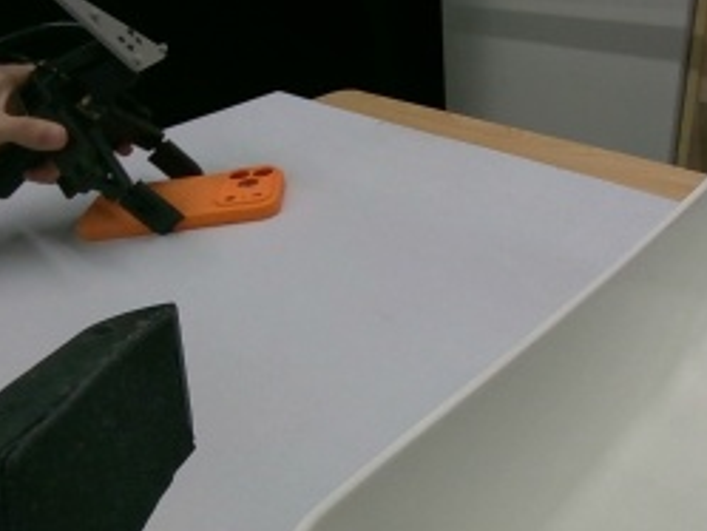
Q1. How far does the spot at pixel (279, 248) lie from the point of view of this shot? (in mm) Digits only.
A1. 433

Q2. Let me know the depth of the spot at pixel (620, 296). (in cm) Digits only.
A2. 19.6

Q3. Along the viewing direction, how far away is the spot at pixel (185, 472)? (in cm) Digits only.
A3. 27.2

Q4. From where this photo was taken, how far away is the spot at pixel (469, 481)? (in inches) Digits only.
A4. 6.5

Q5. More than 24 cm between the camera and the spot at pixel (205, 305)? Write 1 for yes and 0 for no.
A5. 1

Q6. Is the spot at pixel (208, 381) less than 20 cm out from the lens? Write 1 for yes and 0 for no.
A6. 0

